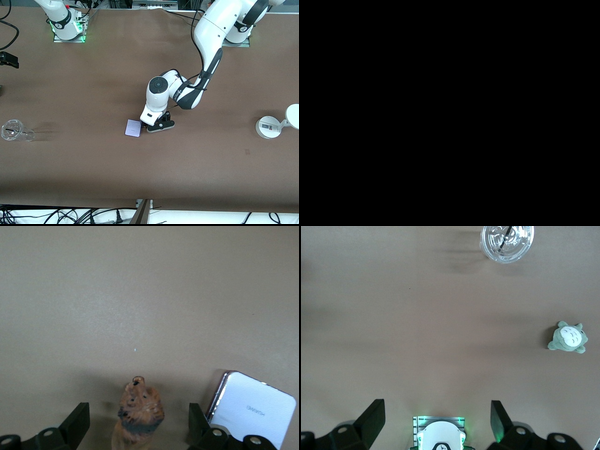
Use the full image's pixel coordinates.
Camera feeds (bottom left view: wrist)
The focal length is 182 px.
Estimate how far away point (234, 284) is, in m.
0.199
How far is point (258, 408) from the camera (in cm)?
18.3
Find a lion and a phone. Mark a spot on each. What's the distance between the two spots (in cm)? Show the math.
Lion: at (138, 415), depth: about 11.9 cm
Phone: at (252, 410), depth: about 18.3 cm
Gap across the image: about 11.4 cm
Depth gap = 18.3 - 11.9 = 6.4 cm
Total distance = sqrt(gap across the image^2 + depth gap^2) = sqrt(11.4^2 + 6.4^2) = 13.1 cm
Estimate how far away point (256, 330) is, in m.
0.198
